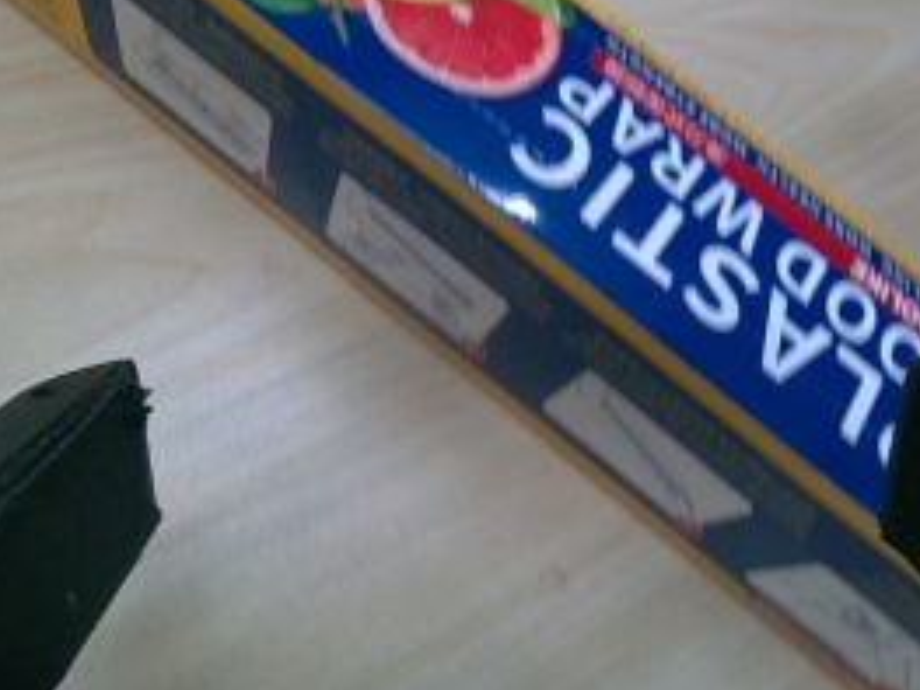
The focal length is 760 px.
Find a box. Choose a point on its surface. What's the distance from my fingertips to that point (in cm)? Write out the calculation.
Where the fingertips would meet: pixel (506, 387), depth ≈ 11.4 cm
Box: pixel (508, 169), depth ≈ 12.0 cm
Ahead = object depth - fingertip depth = 12.0 - 11.4 = 0.6 cm
Right of the fingertips ≈ 0.1 cm
Down from the fingertips ≈ -3.4 cm
Straight-line distance = sqrt(ahead^2 + right^2 + down^2) = sqrt(0.6^2 + 0.1^2 + (-3.4)^2) = 3.5 cm
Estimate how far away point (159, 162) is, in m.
0.16
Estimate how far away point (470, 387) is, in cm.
16.1
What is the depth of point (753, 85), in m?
0.23
